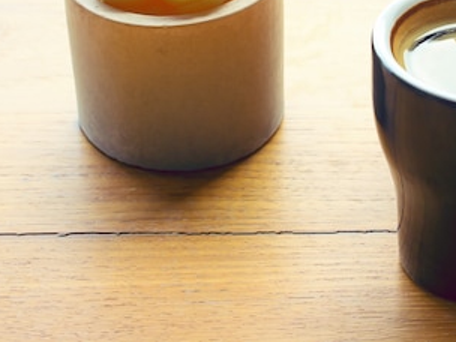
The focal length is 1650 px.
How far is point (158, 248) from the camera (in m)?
0.627
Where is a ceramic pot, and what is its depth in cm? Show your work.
Position in the image: (177, 75)
Edge pixels: (74, 71), (282, 80)
Apparent size = sqrt((282 - 74)**2 + (80 - 71)**2) = 208 px
True size ~ 8.3 cm
Depth = focal length * true size / apparent size = 1650 * 8.3 / 208 = 65.8 cm
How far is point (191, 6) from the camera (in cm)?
63.9
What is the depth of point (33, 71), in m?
0.728
